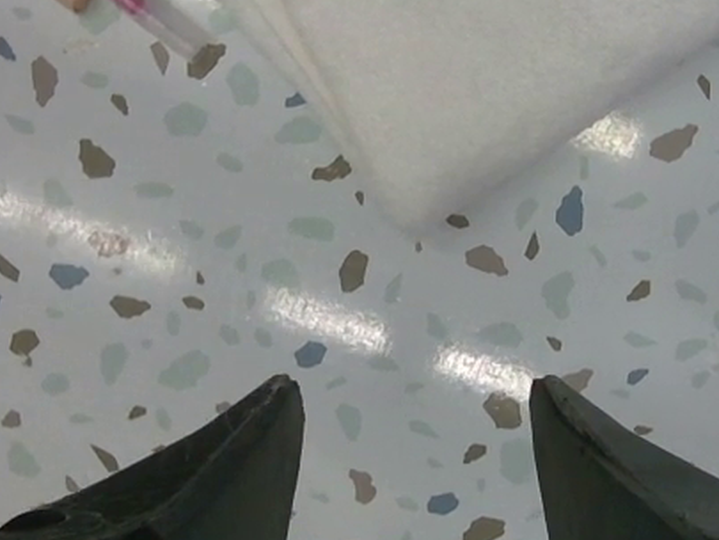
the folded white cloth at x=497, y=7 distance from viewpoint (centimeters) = 26.7
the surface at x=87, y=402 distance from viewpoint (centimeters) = 35.5
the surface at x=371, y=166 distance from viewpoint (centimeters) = 28.0
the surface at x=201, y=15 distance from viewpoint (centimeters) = 31.5
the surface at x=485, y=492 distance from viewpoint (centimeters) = 34.0
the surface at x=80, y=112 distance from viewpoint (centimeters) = 33.0
